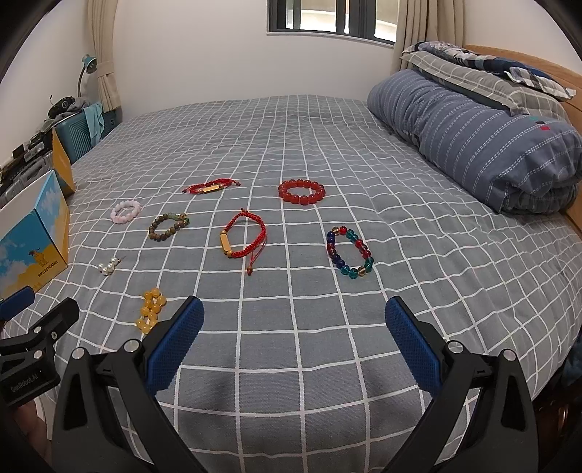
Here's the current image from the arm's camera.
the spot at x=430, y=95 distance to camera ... 19.8 inches
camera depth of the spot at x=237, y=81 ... 38.1 inches
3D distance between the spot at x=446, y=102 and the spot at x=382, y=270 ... 21.3 inches
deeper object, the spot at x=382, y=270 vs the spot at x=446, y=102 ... the spot at x=446, y=102
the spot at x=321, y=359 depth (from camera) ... 6.5 inches
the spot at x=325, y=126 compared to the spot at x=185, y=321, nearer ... the spot at x=185, y=321
